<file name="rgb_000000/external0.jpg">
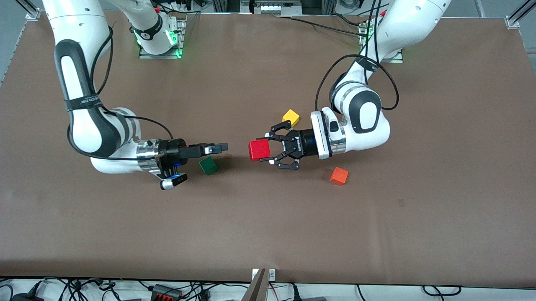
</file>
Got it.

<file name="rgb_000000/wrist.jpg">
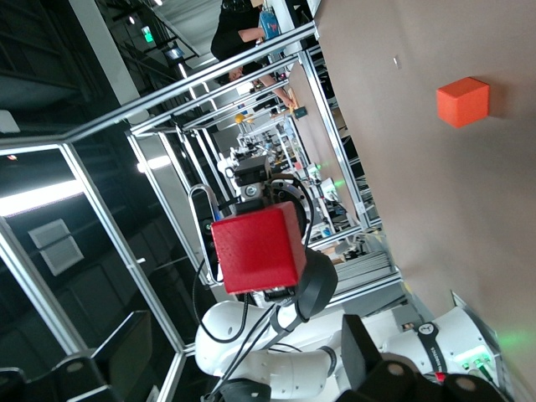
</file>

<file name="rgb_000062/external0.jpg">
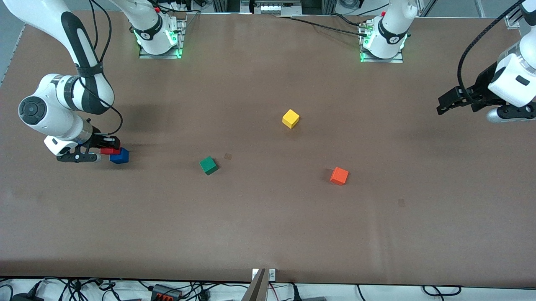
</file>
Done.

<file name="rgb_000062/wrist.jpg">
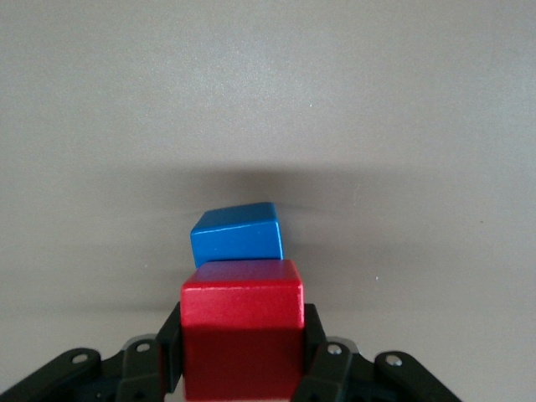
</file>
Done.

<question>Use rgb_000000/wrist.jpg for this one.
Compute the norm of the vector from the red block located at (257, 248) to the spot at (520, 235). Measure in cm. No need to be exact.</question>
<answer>Best guess: 49 cm.</answer>
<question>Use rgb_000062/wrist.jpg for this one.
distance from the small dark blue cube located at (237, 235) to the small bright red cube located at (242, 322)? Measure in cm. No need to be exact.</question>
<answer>Looks like 6 cm.</answer>
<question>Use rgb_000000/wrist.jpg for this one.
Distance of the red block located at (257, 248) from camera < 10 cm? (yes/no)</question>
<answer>no</answer>
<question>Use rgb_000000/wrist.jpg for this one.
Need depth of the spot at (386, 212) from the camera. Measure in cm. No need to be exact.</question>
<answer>Depth: 134 cm.</answer>
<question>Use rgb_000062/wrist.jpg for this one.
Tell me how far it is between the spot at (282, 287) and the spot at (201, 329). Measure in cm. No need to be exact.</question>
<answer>They're about 4 cm apart.</answer>
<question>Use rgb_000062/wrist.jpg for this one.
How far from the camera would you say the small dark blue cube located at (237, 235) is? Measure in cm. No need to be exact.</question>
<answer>Roughly 18 cm.</answer>
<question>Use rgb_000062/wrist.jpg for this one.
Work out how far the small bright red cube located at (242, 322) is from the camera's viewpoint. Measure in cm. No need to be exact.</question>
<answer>Roughly 13 cm.</answer>
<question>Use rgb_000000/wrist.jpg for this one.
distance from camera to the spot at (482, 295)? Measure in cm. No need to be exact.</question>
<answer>Somewhere near 74 cm.</answer>
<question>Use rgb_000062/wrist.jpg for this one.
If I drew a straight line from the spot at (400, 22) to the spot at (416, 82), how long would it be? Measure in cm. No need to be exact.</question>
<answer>I'd say 4 cm.</answer>
